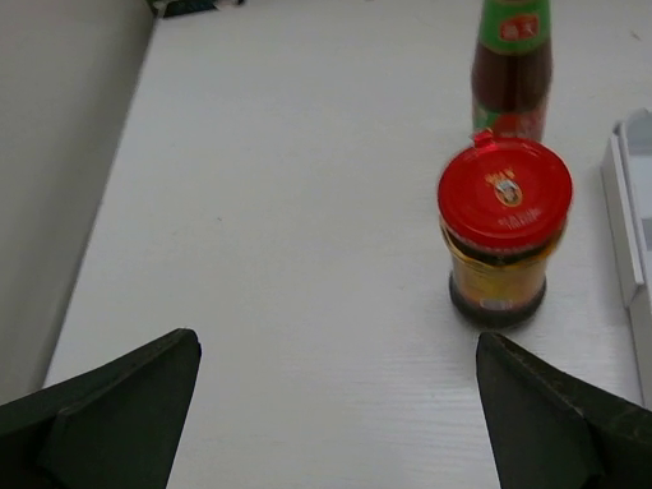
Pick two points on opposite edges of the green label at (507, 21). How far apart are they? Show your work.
Actual span ≈ 3.8 cm
Edge pixels: (481, 21), (549, 21)
Span in the image = 549 - 481 = 68 px
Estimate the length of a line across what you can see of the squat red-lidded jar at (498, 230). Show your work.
Actual span ≈ 6.0 cm
Edge pixels: (440, 216), (556, 245)
Span in the image = √((556 - 440)² + (245 - 216)²) = 120 px
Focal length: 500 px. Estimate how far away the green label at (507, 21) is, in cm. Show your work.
Distance from the camera = focal length × actual span / span in the image = 500 × 3.8 / 68 = 27.9 cm
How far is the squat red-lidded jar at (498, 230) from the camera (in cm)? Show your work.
Distance from the camera = focal length × actual span / span in the image = 500 × 6.0 / 120 = 25.0 cm
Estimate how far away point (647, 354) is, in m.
0.305
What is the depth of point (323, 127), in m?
0.473
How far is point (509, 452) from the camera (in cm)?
11.6
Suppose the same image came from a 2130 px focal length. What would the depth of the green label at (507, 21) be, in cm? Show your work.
Distance from the camera = focal length × actual span / span in the image = 2130 × 3.8 / 68 = 119.0 cm
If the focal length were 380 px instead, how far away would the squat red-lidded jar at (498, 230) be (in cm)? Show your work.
Distance from the camera = focal length × actual span / span in the image = 380 × 6.0 / 120 = 19.0 cm
